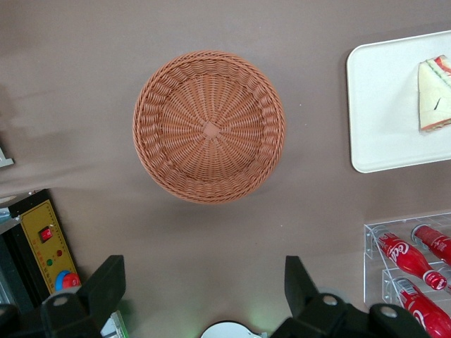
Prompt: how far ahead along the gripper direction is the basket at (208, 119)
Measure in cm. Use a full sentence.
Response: Looking down the gripper's axis, the fingertips are behind the basket by 41.9 centimetres.

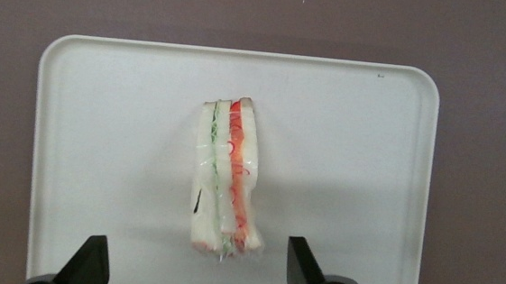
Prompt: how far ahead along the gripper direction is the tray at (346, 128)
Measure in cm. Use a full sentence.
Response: Looking down the gripper's axis, the fingertips are behind the tray by 17.1 centimetres.

